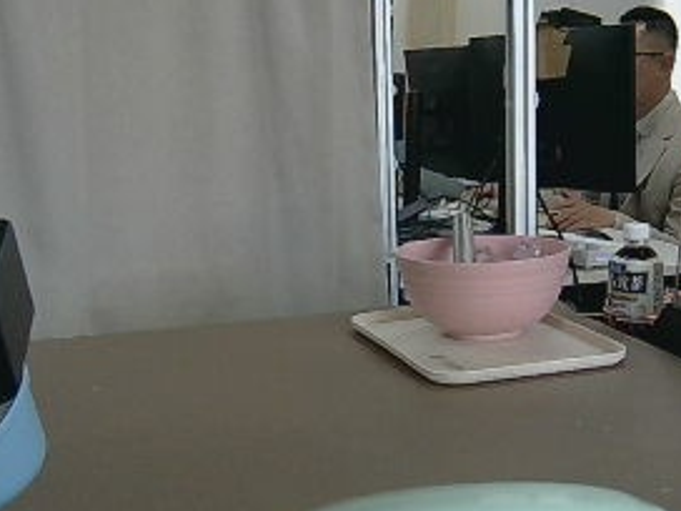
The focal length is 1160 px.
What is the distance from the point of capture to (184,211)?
1.977 meters

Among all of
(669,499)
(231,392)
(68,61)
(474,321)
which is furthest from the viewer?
(68,61)

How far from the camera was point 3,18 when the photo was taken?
1878 millimetres

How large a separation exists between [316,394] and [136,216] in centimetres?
94.1

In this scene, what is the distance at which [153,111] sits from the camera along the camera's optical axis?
1952 mm

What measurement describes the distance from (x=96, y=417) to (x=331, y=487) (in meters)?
0.295

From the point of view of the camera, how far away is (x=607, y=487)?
82.8 centimetres

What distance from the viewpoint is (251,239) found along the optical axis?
6.552 feet

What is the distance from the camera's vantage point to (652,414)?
99.1 cm

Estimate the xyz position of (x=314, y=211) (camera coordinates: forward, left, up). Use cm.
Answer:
(201.1, 4.5, 7.6)

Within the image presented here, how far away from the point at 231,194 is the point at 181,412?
955mm

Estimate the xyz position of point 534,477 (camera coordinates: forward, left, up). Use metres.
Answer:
(0.852, -0.144, -0.165)

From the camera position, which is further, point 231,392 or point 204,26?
point 204,26

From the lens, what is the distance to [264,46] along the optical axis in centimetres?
197.5

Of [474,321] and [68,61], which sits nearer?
[474,321]

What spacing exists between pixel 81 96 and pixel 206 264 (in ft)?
1.125

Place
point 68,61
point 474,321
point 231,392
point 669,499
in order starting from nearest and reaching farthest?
point 669,499 → point 231,392 → point 474,321 → point 68,61

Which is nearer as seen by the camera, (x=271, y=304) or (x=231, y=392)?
(x=231, y=392)

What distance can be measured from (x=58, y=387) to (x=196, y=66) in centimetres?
90.7

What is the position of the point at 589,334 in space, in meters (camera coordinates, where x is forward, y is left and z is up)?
(1.239, -0.269, -0.085)

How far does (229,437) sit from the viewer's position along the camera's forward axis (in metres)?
0.981

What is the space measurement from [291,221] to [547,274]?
82.7 centimetres

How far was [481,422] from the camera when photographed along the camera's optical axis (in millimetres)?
989
